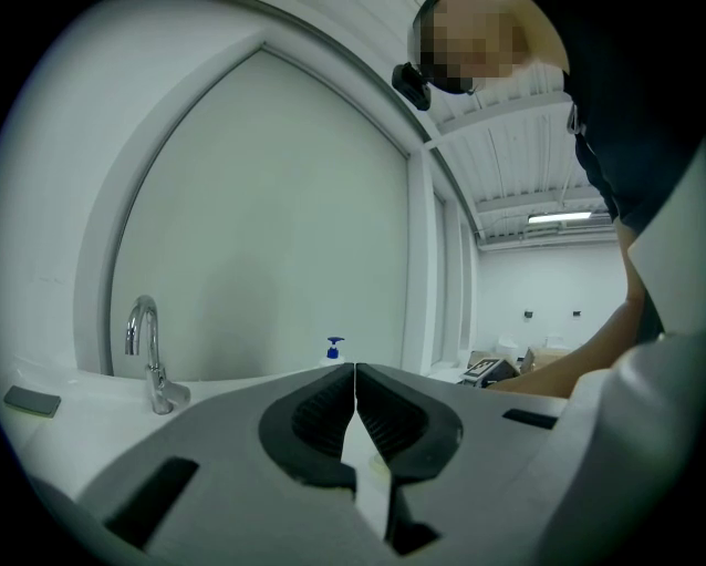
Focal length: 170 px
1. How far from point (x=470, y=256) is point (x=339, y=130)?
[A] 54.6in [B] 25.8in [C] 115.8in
[C] 115.8in
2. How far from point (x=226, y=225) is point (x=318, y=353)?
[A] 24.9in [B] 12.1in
[A] 24.9in
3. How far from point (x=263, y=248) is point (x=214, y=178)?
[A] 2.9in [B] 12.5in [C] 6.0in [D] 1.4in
[B] 12.5in
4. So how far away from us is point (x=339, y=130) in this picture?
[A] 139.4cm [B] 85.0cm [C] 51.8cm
[B] 85.0cm
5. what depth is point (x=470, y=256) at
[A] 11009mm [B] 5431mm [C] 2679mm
[C] 2679mm
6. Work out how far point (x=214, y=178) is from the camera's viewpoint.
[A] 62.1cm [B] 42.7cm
[B] 42.7cm
